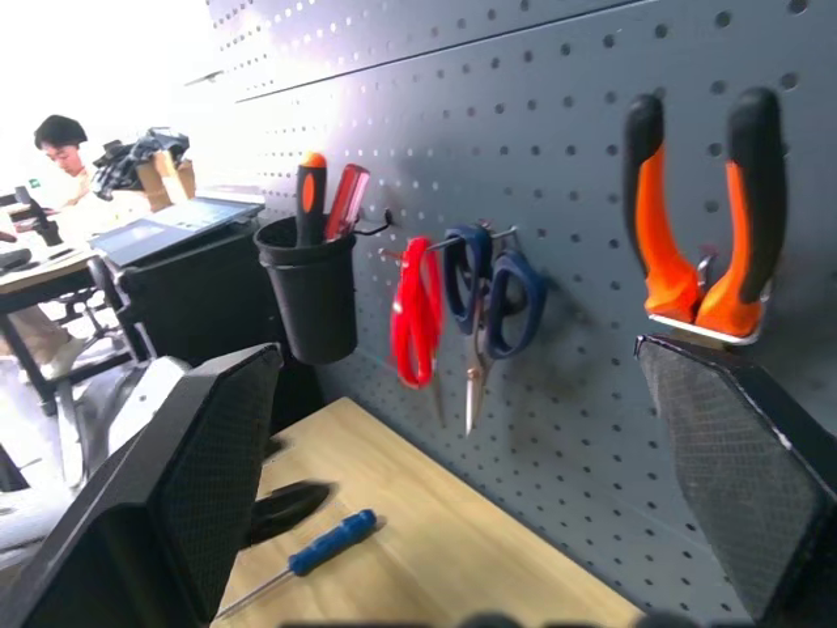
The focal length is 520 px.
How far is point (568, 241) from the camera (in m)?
0.293
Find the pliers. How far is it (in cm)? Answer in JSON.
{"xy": [727, 313], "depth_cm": 19.9}
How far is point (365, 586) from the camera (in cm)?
43.1
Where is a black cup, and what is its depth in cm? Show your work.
Pixel: (311, 278)
Opposite edges: (277, 300), (352, 275)
Apparent size = sqrt((352 - 277)**2 + (300 - 275)**2) = 79 px
True size ~ 6.5 cm
Depth = focal length * true size / apparent size = 520 * 6.5 / 79 = 42.8 cm
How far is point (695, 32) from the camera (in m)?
0.202
